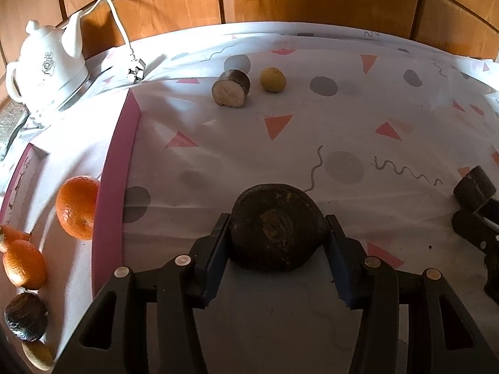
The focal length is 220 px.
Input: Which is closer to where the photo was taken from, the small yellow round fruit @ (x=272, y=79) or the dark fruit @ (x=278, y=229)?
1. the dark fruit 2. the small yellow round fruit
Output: 1
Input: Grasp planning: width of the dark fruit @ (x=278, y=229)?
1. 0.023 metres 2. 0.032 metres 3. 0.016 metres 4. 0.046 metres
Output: 4
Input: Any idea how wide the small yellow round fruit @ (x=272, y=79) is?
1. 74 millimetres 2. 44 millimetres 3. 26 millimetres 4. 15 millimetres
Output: 3
